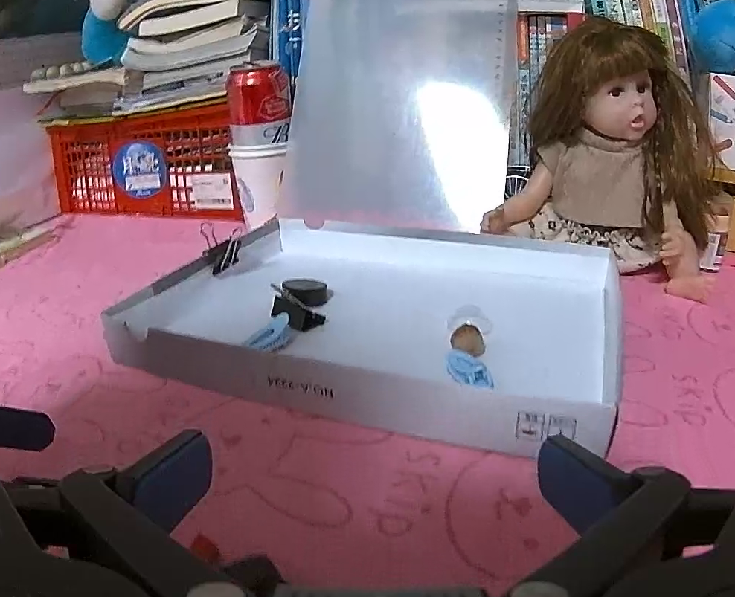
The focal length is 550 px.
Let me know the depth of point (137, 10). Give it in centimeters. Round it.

59 centimeters.

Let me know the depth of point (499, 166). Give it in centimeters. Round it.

51 centimeters.

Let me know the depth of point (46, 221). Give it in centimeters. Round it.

76 centimeters.

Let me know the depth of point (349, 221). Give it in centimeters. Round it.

55 centimeters.

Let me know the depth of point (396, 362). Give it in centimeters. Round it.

33 centimeters.

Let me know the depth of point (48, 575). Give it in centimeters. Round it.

5 centimeters.

